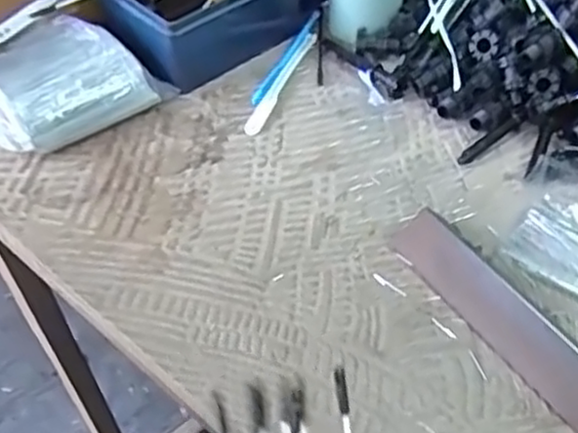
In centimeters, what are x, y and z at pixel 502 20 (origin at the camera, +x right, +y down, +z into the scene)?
(18.6, -16.6, 62.1)

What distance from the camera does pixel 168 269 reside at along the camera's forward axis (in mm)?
472

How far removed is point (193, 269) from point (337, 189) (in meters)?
0.127

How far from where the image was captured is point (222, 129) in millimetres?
579

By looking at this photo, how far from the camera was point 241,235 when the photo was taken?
0.496m

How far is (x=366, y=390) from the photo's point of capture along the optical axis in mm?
402

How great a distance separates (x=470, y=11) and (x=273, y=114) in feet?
0.653

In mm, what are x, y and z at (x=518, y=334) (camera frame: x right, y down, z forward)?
(143, 73, 416)

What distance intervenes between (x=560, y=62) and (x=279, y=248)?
0.921 feet

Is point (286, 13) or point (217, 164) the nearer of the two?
point (217, 164)

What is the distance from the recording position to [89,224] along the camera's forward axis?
503 mm

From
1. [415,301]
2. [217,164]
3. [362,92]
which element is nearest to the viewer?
[415,301]

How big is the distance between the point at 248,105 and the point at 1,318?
1097 mm

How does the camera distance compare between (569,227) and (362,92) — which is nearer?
(569,227)

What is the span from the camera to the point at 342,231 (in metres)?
0.497

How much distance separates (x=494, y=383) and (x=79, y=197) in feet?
1.045

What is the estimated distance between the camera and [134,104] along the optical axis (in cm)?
57.7

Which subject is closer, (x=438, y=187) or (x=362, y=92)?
(x=438, y=187)

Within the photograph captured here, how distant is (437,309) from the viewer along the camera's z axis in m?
0.445

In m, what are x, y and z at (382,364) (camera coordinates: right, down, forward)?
(0.058, 0.091, 0.417)

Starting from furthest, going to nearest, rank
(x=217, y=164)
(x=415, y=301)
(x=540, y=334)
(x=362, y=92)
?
(x=362, y=92) → (x=217, y=164) → (x=415, y=301) → (x=540, y=334)

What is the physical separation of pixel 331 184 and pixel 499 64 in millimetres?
177

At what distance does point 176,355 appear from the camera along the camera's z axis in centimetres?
42.3
